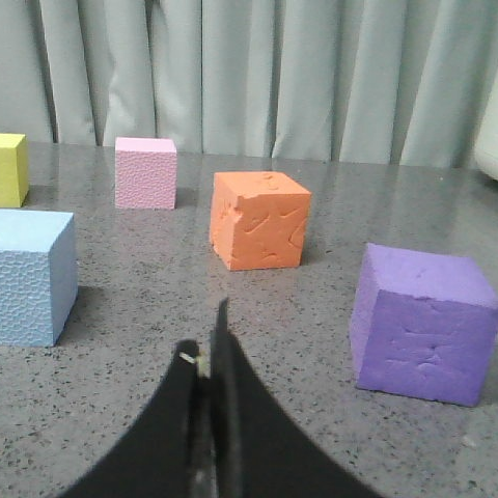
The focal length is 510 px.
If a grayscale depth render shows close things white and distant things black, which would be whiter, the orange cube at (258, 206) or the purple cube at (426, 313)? the purple cube
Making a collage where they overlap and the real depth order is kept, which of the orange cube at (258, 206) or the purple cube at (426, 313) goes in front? the purple cube
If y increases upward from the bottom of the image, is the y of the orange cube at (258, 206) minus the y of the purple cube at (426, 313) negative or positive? positive
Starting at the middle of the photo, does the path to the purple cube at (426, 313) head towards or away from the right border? towards
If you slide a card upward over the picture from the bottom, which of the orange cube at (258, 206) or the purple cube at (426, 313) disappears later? the orange cube
